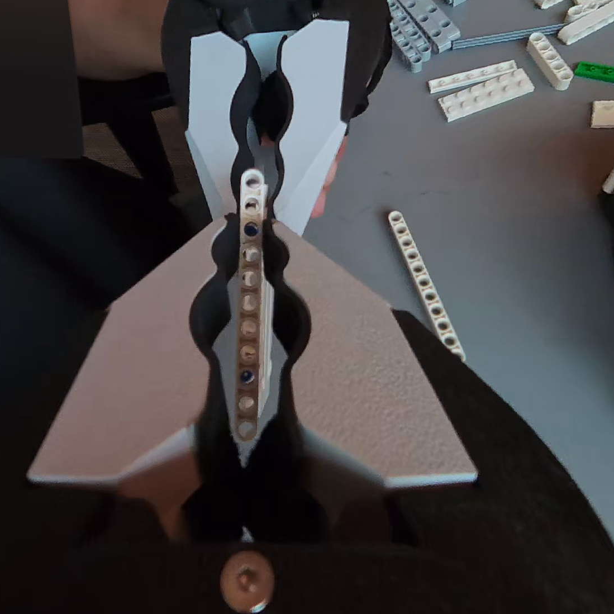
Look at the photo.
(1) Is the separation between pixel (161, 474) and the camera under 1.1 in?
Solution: no
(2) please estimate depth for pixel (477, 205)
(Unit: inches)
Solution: 9.9
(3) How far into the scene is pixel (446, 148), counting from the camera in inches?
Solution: 10.5
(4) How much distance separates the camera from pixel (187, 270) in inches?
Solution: 4.2
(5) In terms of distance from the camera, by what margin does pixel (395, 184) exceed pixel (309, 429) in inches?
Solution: 7.6
